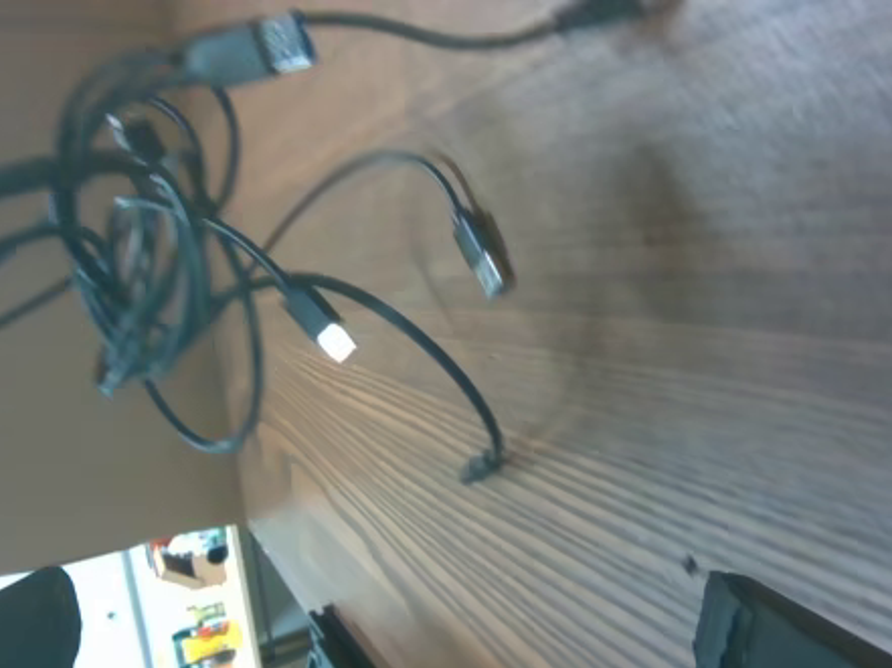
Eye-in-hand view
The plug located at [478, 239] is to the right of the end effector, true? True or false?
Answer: True.
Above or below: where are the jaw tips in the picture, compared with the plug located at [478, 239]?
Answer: Below.
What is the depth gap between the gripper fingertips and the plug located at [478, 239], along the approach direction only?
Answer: ~0.172m.
